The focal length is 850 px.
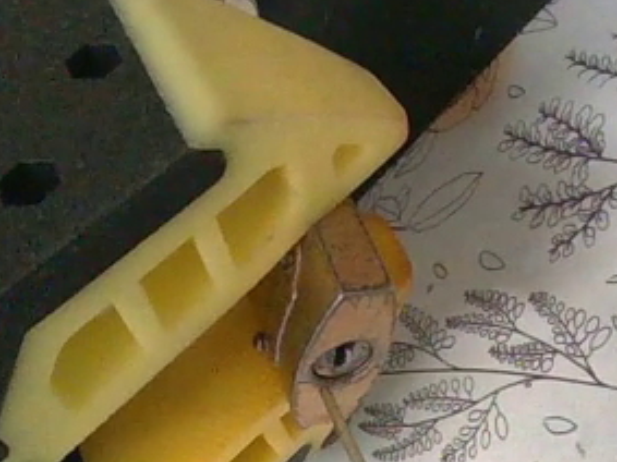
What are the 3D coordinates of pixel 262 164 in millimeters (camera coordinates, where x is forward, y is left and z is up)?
(94, 5, 7)

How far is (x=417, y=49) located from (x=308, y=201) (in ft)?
0.268

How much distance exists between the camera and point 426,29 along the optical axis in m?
0.172

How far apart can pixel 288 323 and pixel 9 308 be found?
4.5 cm

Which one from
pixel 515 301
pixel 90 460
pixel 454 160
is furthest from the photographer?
pixel 454 160

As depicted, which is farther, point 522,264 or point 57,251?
point 522,264

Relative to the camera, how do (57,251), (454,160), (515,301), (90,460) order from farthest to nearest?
(454,160), (515,301), (90,460), (57,251)

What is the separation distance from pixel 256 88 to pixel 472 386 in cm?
8.8

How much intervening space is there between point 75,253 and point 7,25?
0.111 feet

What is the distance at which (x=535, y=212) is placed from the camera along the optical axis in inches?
6.35

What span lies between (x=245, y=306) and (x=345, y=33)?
0.065m

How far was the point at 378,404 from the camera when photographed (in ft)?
0.581

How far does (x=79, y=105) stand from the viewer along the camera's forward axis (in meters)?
0.090

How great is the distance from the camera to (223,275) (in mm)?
98

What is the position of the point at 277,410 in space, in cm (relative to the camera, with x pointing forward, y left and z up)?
(12.1, 0.4, -2.6)

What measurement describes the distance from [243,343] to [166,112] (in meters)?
0.046

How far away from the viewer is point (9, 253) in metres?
0.078

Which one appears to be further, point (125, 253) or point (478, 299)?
point (478, 299)

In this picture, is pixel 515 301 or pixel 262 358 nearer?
pixel 262 358

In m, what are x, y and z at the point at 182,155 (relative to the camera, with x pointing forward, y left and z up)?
(0.084, 0.012, 0.007)

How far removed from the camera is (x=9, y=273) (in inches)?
3.03

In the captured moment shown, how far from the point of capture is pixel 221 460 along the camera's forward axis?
0.387ft

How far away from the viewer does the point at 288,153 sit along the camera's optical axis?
0.316 ft
